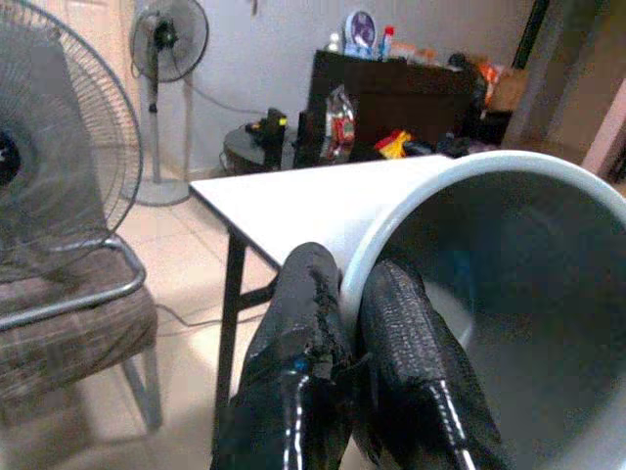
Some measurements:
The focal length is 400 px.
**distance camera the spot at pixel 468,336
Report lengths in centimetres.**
14.0

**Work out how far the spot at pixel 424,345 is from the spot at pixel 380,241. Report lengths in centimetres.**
2.2

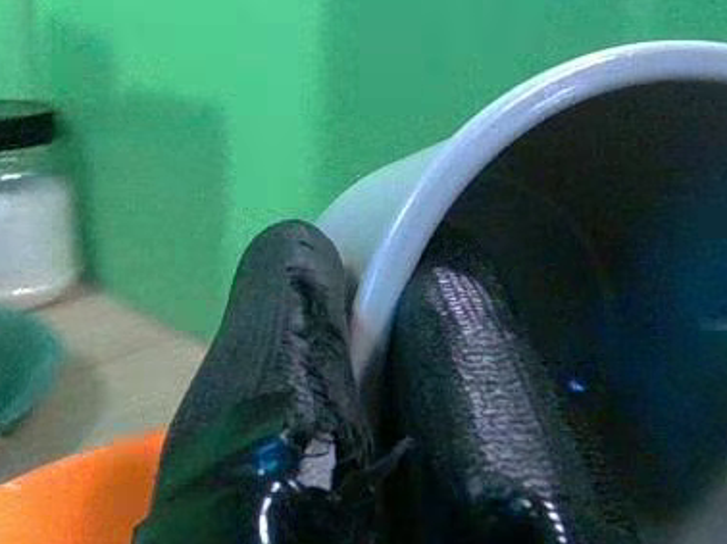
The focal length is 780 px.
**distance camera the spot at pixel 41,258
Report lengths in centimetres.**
57.5

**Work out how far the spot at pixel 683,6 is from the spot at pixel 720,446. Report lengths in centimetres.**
19.5

